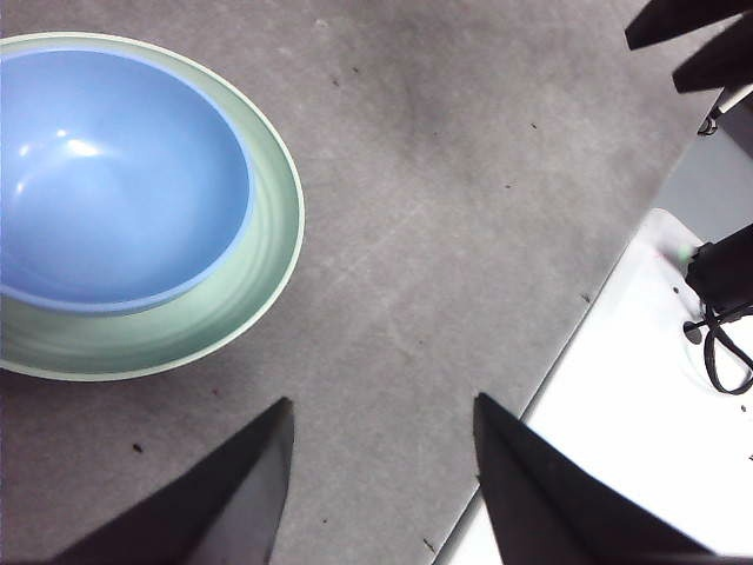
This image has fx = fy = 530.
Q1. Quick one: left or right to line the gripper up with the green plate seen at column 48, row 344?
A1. left

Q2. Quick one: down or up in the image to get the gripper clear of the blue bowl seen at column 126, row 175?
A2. down

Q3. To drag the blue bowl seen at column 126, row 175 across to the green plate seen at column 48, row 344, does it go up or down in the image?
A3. down

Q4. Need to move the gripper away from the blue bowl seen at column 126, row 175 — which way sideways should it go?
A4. right

